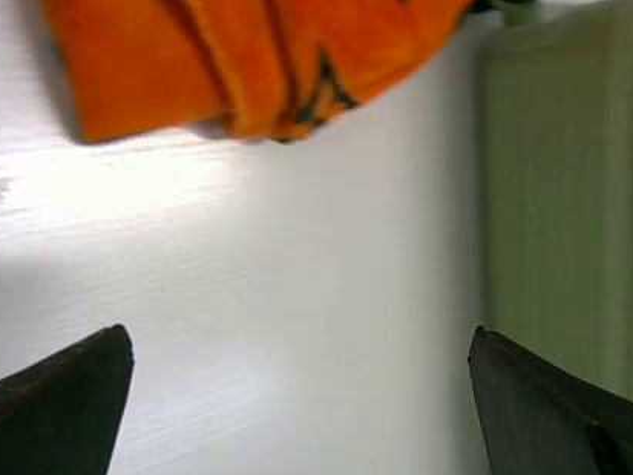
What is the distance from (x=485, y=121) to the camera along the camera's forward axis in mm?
418

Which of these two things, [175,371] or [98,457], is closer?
[98,457]

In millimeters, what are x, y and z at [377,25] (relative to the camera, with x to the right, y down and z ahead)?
(30, -102, 294)

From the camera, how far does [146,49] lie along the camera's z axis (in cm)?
24.3

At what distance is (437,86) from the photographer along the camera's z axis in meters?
0.403

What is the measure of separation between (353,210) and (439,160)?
3.41 inches

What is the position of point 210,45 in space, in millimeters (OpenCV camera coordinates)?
(-43, -78, 250)

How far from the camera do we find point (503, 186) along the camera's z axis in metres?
0.413

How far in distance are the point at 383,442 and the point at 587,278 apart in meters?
0.169

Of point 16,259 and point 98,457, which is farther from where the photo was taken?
point 16,259

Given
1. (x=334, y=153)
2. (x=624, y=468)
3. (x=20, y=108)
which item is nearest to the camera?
(x=624, y=468)

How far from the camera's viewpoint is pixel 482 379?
13.7 cm

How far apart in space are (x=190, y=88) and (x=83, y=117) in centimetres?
4.5

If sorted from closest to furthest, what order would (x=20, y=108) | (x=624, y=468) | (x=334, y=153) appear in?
(x=624, y=468) → (x=20, y=108) → (x=334, y=153)

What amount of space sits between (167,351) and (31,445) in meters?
0.192

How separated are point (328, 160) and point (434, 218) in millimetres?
103

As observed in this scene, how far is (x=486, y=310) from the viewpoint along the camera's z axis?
0.459m

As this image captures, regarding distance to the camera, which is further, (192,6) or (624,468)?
(192,6)

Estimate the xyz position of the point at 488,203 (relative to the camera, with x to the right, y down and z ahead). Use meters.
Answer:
(0.123, -0.024, 0.430)

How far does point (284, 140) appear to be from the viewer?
30.6 cm

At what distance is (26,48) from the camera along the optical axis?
24.0cm

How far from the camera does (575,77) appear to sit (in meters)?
0.355

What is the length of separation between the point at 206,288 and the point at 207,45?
115mm
